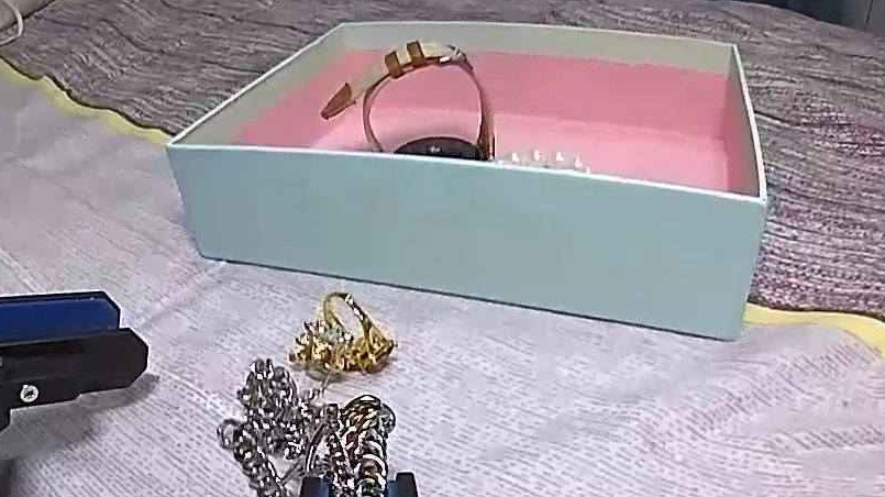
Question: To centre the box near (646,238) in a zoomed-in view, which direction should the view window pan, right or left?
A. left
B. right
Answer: B

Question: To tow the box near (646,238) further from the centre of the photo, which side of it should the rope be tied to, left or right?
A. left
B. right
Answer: B

